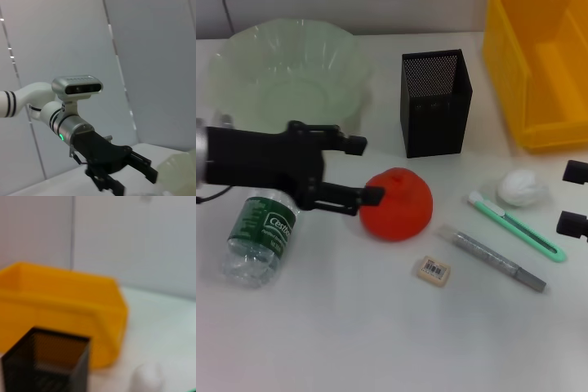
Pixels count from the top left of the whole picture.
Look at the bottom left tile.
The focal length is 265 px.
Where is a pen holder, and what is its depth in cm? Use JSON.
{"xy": [46, 370], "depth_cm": 25.2}
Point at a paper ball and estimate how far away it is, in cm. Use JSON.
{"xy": [147, 381], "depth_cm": 38.5}
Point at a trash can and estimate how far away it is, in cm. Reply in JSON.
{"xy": [57, 309], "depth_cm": 37.1}
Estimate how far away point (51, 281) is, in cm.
49.5
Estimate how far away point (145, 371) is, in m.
0.40
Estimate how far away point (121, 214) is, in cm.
72.9
